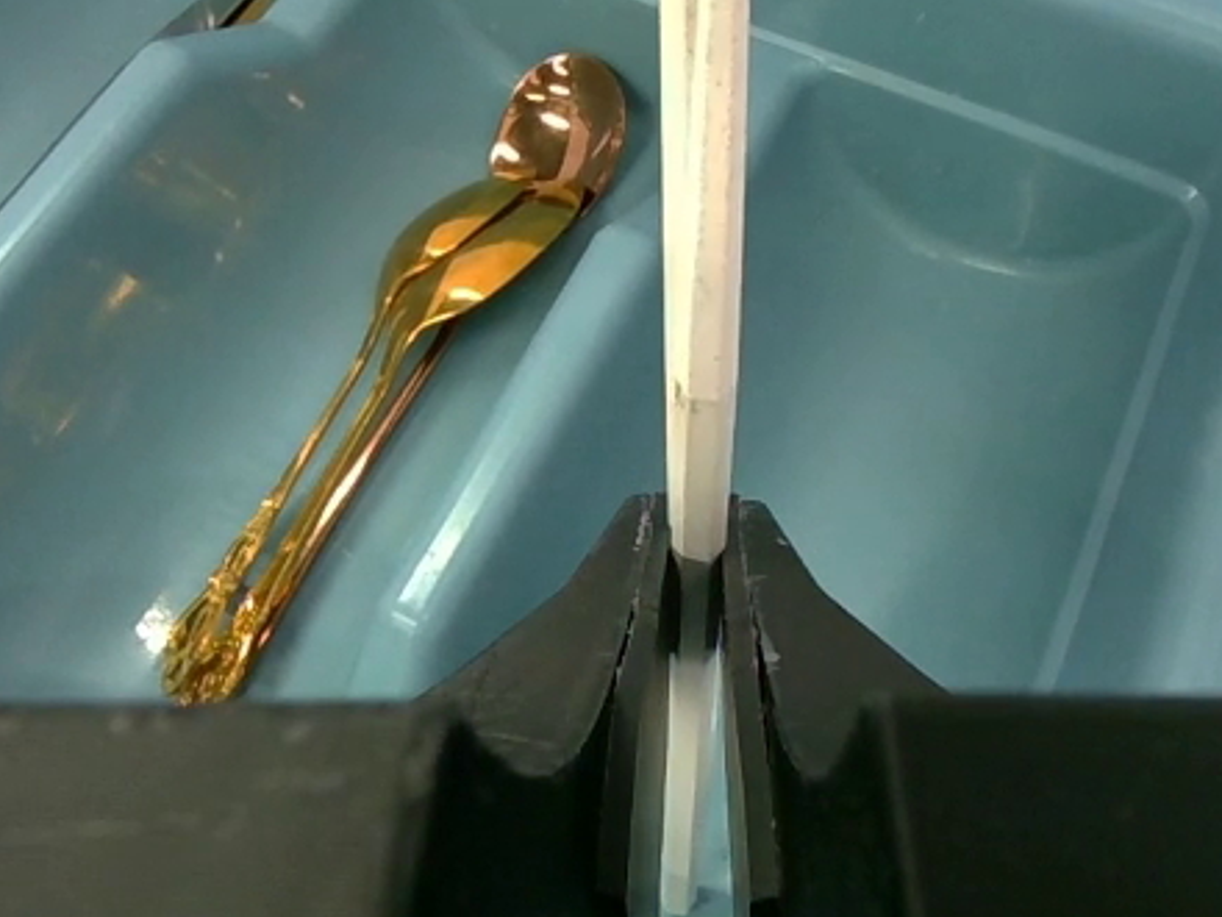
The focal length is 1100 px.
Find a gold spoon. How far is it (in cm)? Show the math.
Pixel: (556, 145)
Edges: (161, 675), (607, 69)
Apparent size = sqrt((607 - 161)**2 + (675 - 69)**2) = 752 px
Actual size ~ 19.3 cm
Distance from the camera = focal length * actual size / apparent size = 1100 * 19.3 / 752 = 28.2 cm
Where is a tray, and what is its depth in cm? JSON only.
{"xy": [1070, 179], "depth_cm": 27.2}
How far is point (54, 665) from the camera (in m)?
0.25
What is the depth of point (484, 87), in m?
0.33
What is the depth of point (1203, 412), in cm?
20.2
